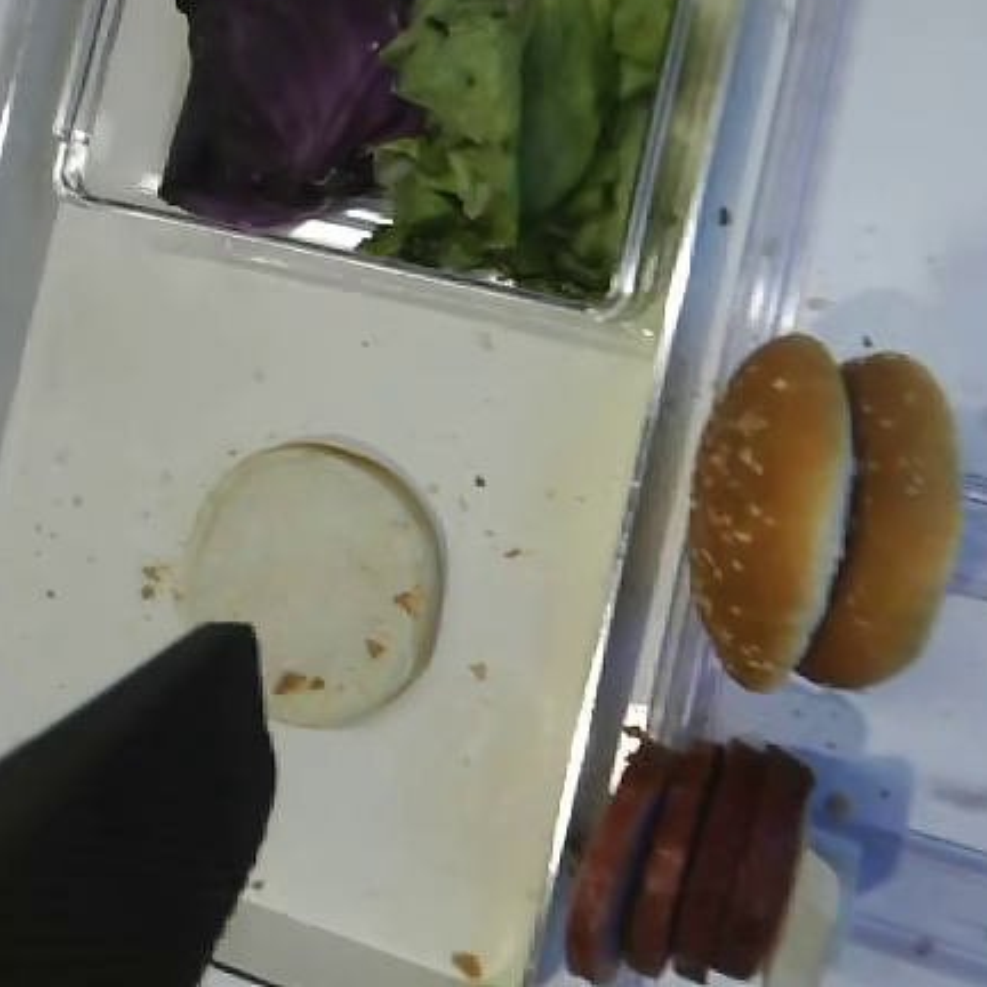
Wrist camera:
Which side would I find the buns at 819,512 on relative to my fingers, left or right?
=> right
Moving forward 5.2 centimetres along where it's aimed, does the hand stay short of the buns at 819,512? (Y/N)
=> Y
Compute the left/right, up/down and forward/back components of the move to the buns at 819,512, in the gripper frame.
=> 3.7 centimetres right, 4.3 centimetres down and 12.9 centimetres forward
